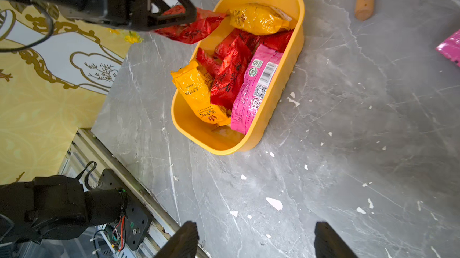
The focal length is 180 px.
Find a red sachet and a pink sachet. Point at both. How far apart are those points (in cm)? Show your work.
Red sachet: pixel (228, 83), depth ≈ 27.0 cm
Pink sachet: pixel (265, 60), depth ≈ 26.4 cm
Offset across the image ≈ 6.3 cm
Depth offset = 27.0 − 26.4 = 0.6 cm
Straight-line distance = √(offset across the image² + depth offset²) = √(6.3² + 0.6²) = 6.3 cm
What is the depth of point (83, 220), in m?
0.306
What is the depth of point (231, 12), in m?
0.296
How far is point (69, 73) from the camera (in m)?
0.482
